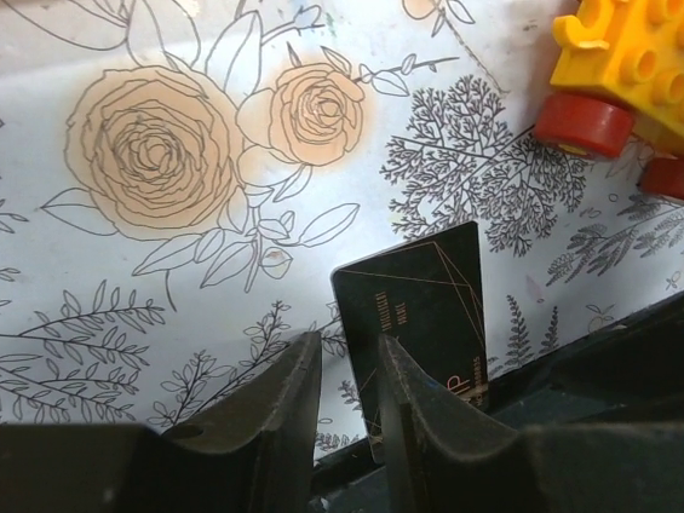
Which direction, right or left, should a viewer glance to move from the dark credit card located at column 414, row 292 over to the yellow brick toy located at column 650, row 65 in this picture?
right

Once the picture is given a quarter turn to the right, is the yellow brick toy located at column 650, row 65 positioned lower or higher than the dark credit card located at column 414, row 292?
lower

